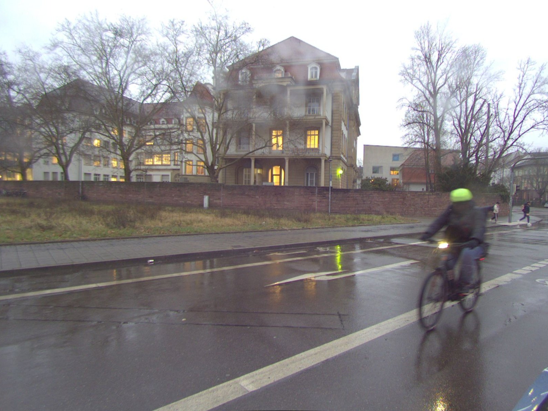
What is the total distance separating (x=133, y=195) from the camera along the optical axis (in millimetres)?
36858

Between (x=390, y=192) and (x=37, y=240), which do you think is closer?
(x=37, y=240)

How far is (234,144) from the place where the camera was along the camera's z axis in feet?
152

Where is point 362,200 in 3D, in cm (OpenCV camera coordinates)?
(797, -44, 3029)

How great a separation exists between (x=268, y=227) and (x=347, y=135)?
40.4m

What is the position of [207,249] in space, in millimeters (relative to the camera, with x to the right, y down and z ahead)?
(-1844, 1172, 9459)

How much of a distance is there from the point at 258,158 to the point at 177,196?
43.3 feet

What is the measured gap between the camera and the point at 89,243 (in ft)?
31.7

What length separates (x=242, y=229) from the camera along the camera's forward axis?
1362 centimetres

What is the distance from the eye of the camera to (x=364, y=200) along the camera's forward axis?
30.3m

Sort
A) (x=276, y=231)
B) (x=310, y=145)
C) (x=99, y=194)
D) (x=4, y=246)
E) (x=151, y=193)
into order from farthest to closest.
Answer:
(x=310, y=145) > (x=99, y=194) > (x=151, y=193) > (x=276, y=231) > (x=4, y=246)

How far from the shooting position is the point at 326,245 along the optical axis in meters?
12.1

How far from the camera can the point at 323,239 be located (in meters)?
12.3

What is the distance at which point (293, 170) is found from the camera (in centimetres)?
4406

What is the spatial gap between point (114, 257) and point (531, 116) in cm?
3719

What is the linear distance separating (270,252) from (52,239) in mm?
6103

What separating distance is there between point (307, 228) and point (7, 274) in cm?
1116

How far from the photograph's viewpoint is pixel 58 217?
13.6 metres

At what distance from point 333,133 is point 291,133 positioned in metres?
5.44

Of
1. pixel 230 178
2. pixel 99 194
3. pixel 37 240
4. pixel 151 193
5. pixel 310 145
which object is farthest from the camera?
pixel 230 178

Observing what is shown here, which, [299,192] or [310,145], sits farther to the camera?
[310,145]

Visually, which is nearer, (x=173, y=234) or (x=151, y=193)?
(x=173, y=234)

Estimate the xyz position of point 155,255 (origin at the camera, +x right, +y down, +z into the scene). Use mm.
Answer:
(-2893, 1174, 8425)
